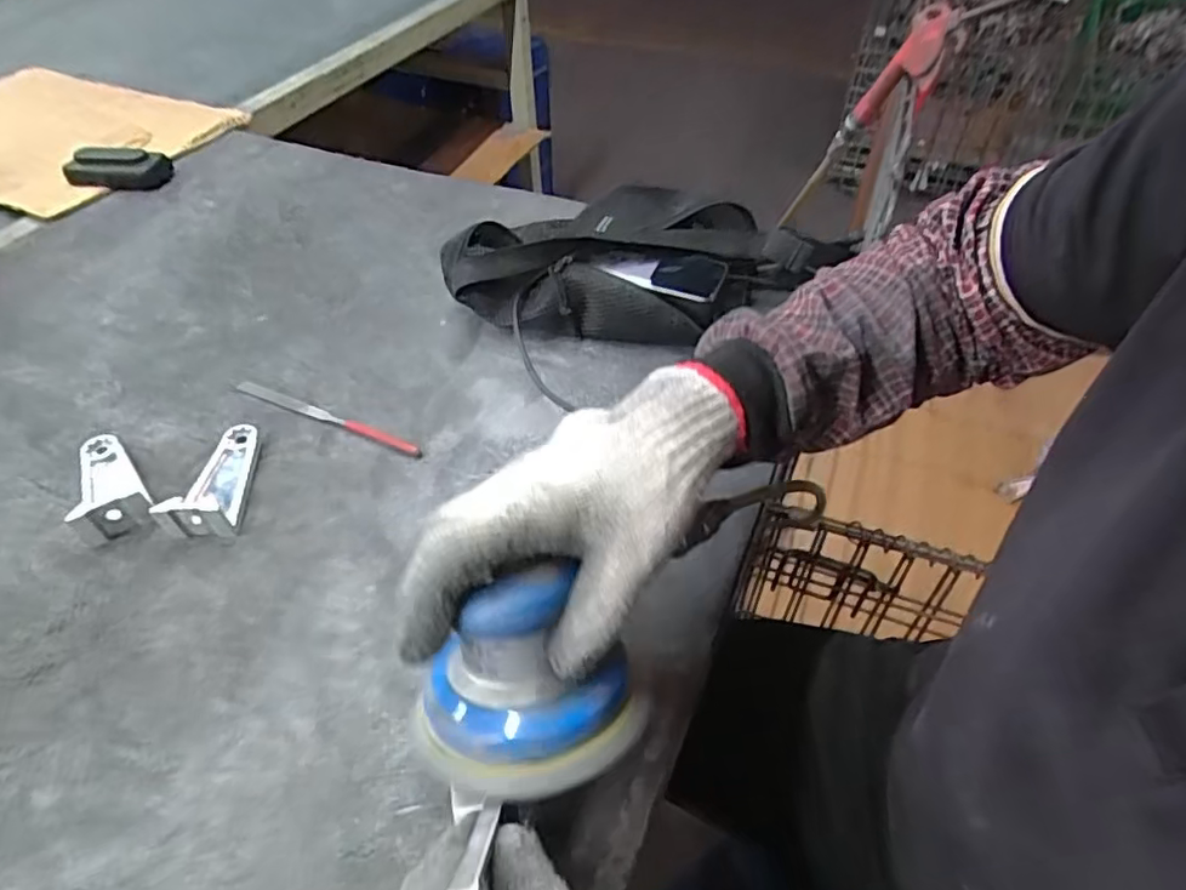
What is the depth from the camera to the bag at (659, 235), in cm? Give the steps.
Edges: (458, 232), (842, 262)
Actual size parallel to the image plane ≈ 34.0 cm
Size in pixels = √((842 - 458)² + (262 - 232)²) = 385 px
Focal length ≈ 690 px
Depth = focal length × actual size / size in pixels = 690 × 34.0 / 385 = 60.9 cm
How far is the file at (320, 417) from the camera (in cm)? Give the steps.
Edges: (236, 384), (422, 454)
Actual size parallel to the image plane ≈ 15.3 cm
Size in pixels = √((422 - 236)² + (454 - 384)²) = 199 px
Depth = focal length × actual size / size in pixels = 690 × 15.3 / 199 = 53.1 cm
